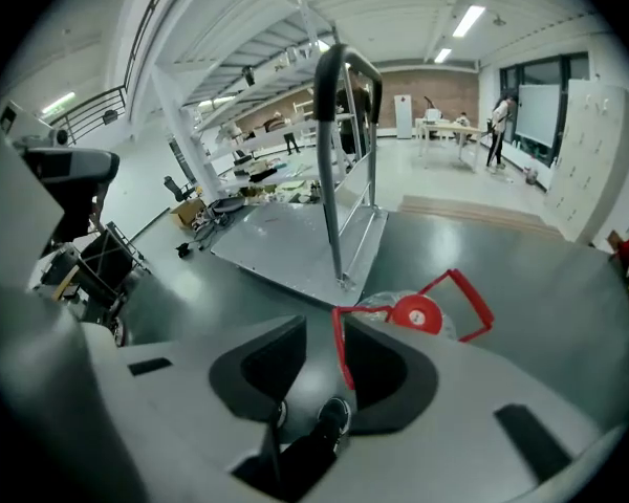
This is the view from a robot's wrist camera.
Which is closer: pixel column 306, row 236, pixel column 225, row 244?
Options: pixel column 306, row 236 | pixel column 225, row 244
pixel column 306, row 236
From where this photo was taken, how far away is pixel column 197, row 195?
Options: 106.1 centimetres | 446.7 centimetres | 276.6 centimetres | 171.3 centimetres
446.7 centimetres
Give the depth of pixel column 356, row 292 relative to the camera.
Options: 27.5 centimetres | 56.6 centimetres
56.6 centimetres
What depth does the camera see pixel column 177, row 210 at?
Options: 154.3 centimetres | 431.4 centimetres | 306.2 centimetres | 217.3 centimetres
217.3 centimetres
